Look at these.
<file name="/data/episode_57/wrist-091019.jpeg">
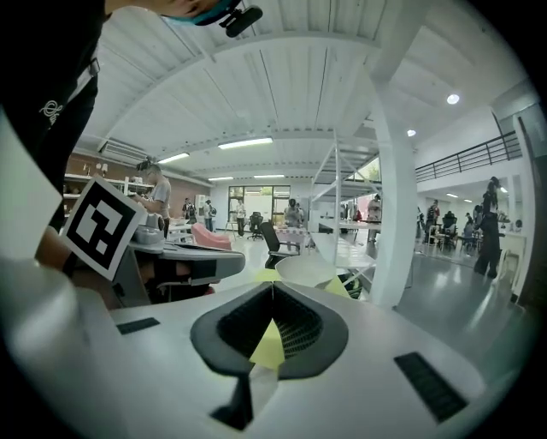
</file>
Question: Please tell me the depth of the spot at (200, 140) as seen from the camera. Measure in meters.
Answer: 2.76 meters

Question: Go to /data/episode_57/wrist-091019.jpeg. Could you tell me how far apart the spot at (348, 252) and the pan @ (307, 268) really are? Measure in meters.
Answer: 1.19 meters

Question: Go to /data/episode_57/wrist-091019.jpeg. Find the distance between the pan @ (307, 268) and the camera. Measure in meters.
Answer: 0.72 meters

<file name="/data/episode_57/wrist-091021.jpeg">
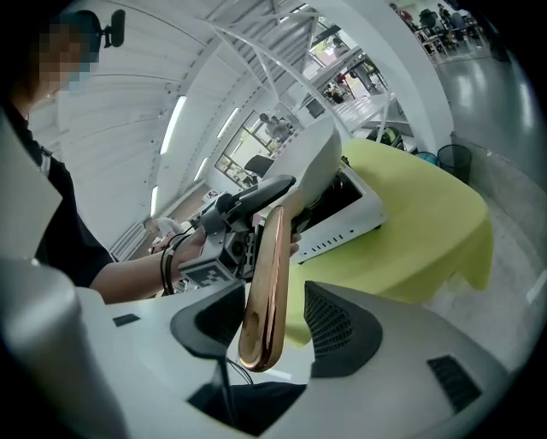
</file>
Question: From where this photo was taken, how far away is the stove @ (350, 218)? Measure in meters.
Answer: 0.21 meters

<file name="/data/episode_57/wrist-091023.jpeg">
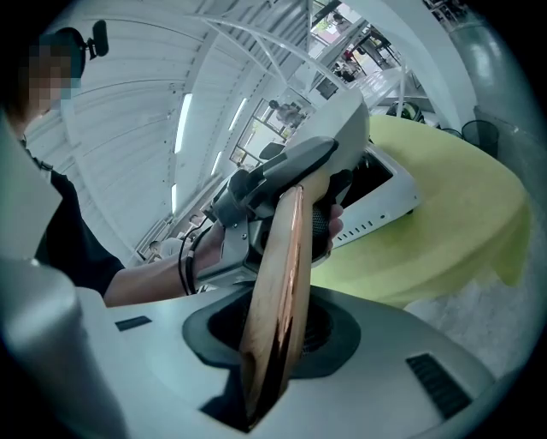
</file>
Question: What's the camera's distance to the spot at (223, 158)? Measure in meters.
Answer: 5.05 meters

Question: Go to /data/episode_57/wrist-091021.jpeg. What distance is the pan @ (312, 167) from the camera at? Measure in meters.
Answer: 0.19 meters

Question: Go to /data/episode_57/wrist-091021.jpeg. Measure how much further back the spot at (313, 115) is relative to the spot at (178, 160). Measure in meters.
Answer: 0.53 meters

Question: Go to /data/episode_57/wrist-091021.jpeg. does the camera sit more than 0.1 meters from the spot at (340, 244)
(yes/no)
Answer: yes

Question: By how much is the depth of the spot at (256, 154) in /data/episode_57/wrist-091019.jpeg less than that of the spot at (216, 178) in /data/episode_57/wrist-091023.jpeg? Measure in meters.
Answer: 1.35 meters

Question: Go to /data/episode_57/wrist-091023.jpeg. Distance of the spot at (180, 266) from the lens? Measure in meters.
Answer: 0.15 meters

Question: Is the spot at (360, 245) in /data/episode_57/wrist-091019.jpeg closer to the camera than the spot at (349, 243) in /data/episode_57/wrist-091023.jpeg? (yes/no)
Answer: no

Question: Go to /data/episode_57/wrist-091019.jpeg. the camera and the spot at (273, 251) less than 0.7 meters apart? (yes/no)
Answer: no

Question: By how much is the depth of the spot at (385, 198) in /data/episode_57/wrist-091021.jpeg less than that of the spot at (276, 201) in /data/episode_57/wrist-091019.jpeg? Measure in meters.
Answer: 5.00 meters

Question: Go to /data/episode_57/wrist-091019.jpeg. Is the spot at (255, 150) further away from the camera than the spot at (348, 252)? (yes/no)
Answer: yes

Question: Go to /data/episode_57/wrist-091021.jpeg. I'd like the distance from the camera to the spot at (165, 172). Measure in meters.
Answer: 3.09 meters

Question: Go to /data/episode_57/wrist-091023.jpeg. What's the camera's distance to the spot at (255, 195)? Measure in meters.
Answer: 0.14 meters

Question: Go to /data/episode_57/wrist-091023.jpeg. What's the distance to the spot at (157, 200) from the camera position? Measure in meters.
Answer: 2.90 meters

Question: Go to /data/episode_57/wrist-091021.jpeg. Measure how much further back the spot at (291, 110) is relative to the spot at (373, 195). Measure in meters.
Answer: 3.65 meters

